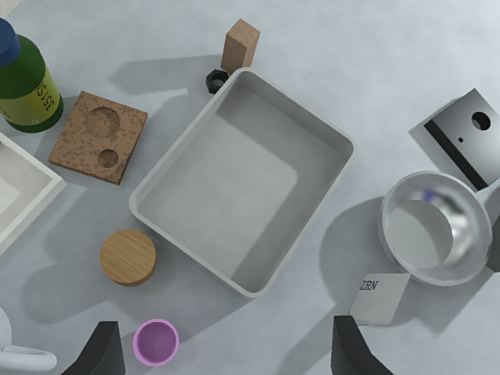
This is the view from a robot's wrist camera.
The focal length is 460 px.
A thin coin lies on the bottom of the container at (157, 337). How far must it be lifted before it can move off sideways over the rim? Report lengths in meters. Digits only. 0.02
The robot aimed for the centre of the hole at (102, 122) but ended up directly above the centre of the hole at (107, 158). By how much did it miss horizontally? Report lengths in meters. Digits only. 0.03
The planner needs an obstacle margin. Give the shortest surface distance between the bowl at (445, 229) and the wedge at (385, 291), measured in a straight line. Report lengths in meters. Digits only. 0.01
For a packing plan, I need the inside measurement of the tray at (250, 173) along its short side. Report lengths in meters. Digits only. 0.12
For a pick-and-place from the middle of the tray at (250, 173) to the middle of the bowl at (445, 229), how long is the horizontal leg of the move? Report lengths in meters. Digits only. 0.16
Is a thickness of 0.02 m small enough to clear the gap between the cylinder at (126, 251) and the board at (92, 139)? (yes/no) yes
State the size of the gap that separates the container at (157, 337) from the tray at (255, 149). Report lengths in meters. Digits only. 0.05
